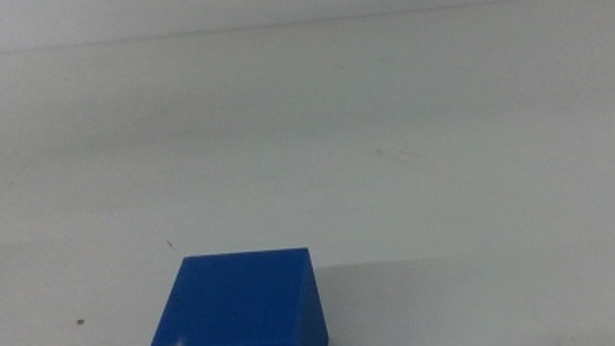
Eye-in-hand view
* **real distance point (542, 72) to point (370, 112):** 12.4 centimetres
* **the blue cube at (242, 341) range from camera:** 24.9 centimetres
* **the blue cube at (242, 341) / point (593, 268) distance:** 16.8 centimetres
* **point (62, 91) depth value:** 60.2 centimetres
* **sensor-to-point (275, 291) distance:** 26.9 centimetres
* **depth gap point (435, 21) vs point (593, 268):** 28.4 centimetres
